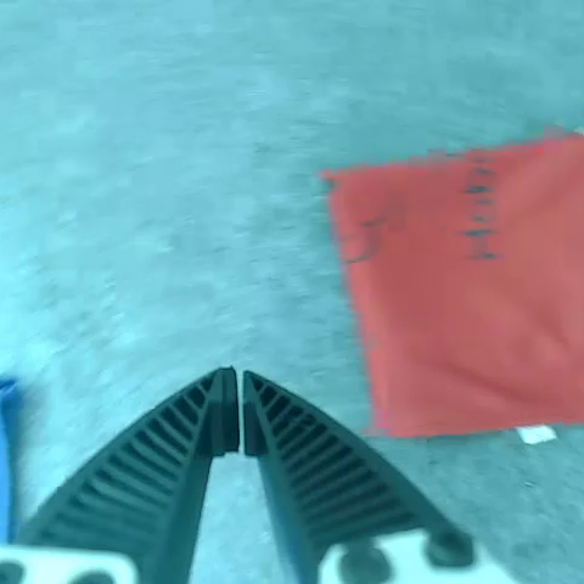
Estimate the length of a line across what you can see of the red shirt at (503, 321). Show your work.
True size ≈ 15.3 cm
Edges: (492, 149), (511, 427)
Size in the image = √((511 − 492)² + (427 − 149)²) = 279 px
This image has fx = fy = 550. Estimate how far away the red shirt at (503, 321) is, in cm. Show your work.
Distance = focal length × true size / size in the image = 550 × 15.3 / 279 = 30.2 cm
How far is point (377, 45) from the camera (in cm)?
33.1
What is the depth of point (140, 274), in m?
0.325
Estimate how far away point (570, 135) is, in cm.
31.2
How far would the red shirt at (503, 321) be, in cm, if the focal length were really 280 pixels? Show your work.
Distance = focal length × true size / size in the image = 280 × 15.3 / 279 = 15.4 cm
